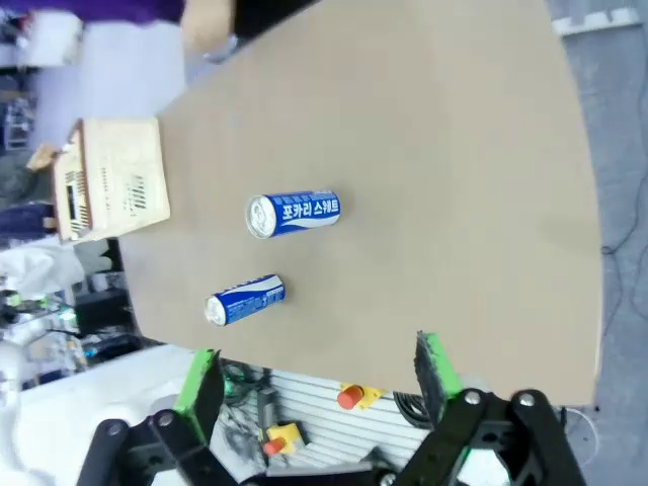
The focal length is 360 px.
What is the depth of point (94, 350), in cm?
295.3
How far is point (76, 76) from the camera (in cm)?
334.2
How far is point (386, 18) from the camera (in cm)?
41.5
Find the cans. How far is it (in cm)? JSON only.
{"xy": [244, 298], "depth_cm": 54.5}
